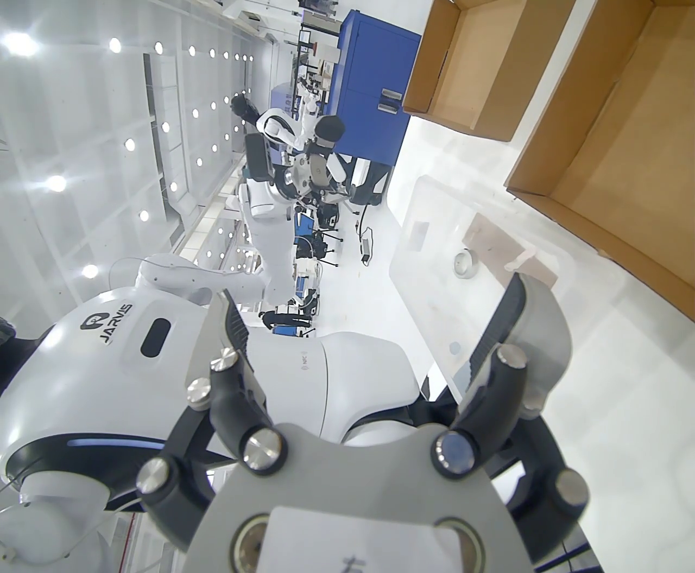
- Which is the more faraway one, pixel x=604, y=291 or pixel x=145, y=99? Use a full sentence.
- Comparing pixel x=145, y=99 and pixel x=604, y=291, the more distant object is pixel x=145, y=99.
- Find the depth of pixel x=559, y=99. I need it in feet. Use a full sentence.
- Seen from the camera, pixel x=559, y=99 lies at a depth of 0.8 ft.
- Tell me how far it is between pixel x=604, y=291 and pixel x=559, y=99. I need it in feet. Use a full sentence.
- Between pixel x=604, y=291 and pixel x=559, y=99, the distance is 0.6 ft.
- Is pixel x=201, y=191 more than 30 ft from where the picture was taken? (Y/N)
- N
